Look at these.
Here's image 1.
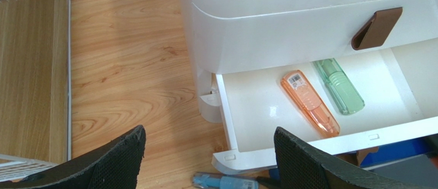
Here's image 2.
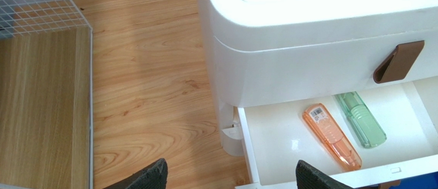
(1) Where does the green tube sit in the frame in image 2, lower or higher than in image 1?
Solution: lower
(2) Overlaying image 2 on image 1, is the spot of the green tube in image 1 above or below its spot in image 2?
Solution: above
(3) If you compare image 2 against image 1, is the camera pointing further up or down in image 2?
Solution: up
